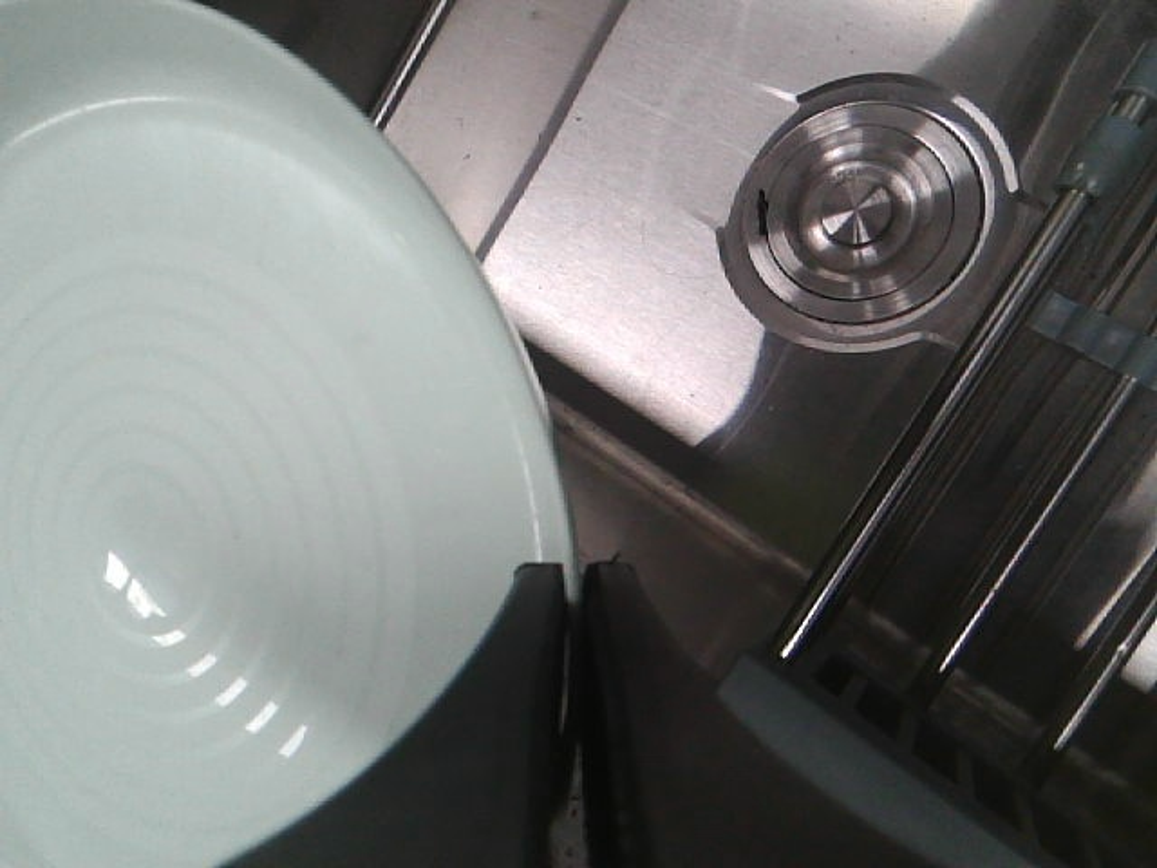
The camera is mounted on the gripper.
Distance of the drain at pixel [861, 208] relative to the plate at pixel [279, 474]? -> about 38 cm
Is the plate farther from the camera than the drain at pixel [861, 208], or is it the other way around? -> the drain
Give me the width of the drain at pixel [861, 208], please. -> about 12 cm
